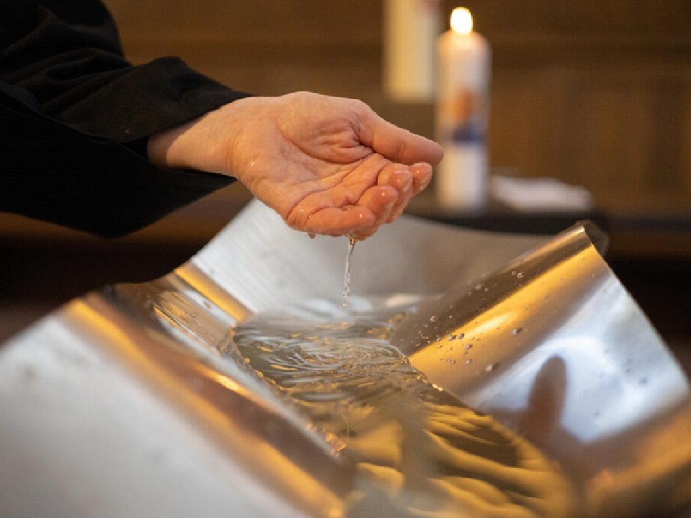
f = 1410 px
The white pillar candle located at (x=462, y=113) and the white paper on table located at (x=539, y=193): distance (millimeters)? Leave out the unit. 191
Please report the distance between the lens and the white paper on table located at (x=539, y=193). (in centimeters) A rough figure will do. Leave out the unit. 183
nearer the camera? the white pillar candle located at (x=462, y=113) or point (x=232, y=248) point (x=232, y=248)
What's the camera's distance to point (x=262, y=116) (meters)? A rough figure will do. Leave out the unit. 0.96
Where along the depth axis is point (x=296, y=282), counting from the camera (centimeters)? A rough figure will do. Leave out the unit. 104
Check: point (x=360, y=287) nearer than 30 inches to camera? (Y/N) N.
